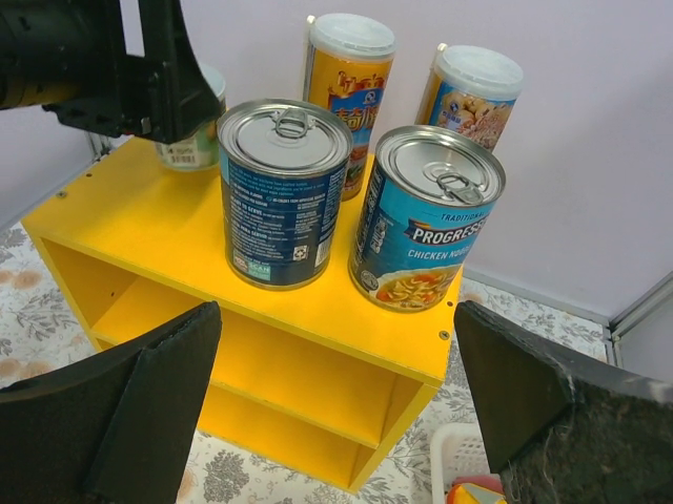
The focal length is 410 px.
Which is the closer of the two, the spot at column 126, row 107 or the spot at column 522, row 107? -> The closer one is the spot at column 126, row 107.
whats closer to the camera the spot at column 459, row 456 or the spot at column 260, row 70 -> Pretty sure it's the spot at column 459, row 456.
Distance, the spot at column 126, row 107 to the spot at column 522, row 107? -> That's roughly 56.0 centimeters.
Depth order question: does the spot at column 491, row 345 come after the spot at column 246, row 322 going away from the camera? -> no
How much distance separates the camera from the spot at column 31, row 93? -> Approximately 20.4 centimeters.
